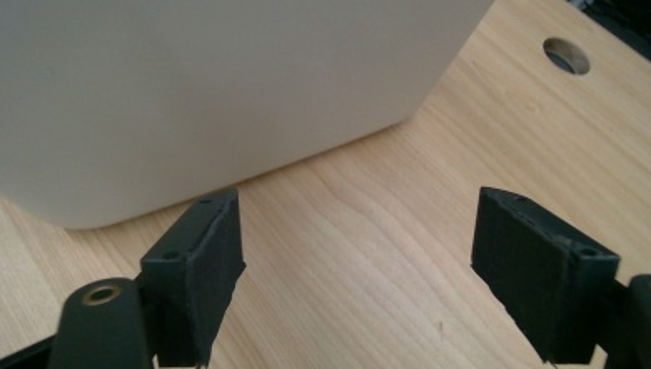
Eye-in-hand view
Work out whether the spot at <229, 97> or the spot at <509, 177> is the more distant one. the spot at <509, 177>
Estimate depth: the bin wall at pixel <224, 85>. around 12.8 centimeters
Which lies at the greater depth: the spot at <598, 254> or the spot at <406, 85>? the spot at <406, 85>
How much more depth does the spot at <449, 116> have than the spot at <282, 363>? around 9.9 centimeters
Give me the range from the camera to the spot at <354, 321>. around 19.2 centimeters
